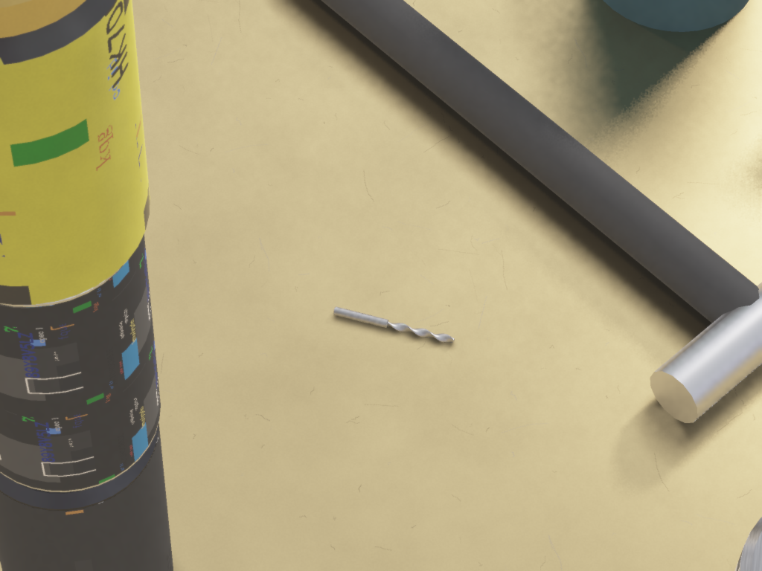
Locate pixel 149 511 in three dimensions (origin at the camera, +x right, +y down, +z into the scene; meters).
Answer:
(-0.084, 0.082, 0.780)

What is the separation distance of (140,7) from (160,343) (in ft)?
0.642

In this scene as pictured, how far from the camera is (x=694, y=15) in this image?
40.49 inches

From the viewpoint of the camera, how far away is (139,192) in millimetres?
631

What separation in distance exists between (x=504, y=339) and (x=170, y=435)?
0.151 m

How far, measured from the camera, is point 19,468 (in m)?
0.729

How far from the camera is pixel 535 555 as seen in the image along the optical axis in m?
0.872

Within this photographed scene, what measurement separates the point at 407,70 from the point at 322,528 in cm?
24.2

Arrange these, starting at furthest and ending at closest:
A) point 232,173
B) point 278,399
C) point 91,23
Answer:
point 232,173 → point 278,399 → point 91,23

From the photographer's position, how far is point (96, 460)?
0.726 meters

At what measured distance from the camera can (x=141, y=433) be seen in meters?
0.735

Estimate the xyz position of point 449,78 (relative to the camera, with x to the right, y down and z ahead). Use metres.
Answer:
(0.032, -0.095, 0.987)

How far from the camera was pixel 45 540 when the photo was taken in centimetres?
76.2

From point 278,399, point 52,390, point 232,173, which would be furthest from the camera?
point 232,173

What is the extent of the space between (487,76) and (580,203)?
0.253 feet

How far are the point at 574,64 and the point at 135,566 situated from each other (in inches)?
14.15

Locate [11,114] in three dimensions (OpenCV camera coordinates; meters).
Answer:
(-0.097, -0.045, 0.561)

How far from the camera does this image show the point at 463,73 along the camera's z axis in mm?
985

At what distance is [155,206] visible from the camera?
38.05 inches

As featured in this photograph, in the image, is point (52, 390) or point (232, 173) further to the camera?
point (232, 173)

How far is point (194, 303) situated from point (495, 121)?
6.37 inches

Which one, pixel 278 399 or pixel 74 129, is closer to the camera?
pixel 74 129
